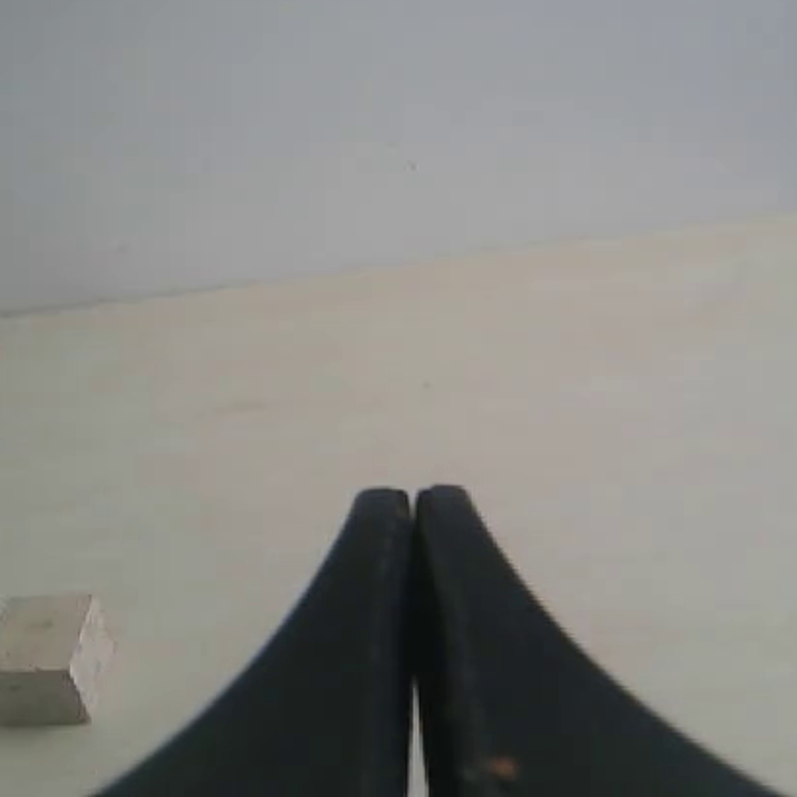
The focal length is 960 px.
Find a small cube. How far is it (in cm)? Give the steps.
Pixel: (49, 649)
Opposite edges: (46, 597), (46, 723)
Apparent size = 723 - 597 = 126 px
True size ≈ 5.1 cm
Depth = focal length × true size / apparent size = 960 × 5.1 / 126 = 38.9 cm
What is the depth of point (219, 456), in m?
0.544
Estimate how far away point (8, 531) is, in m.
0.509
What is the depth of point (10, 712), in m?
0.410
